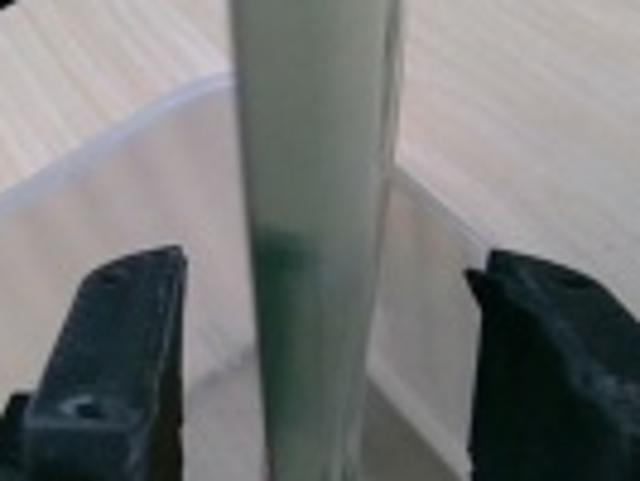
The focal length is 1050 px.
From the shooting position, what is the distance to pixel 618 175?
1.074 ft

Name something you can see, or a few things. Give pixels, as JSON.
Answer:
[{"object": "green pouch", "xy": [320, 40]}]

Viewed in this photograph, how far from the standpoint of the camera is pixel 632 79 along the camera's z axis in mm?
351

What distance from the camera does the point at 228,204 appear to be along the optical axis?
27.3 centimetres

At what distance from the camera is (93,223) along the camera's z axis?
0.251 m

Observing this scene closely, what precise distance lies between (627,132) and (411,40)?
8.6cm

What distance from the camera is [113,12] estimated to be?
0.422 m

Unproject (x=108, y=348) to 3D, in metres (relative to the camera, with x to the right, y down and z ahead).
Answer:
(-0.018, 0.009, 0.086)

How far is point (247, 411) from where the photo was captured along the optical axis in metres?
0.297

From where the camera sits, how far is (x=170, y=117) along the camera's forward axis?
0.809 feet

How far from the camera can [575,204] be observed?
1.062 ft

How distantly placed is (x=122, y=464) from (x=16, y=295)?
0.186m

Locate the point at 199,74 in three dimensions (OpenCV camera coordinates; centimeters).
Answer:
(-4.6, -6.2, 39.0)
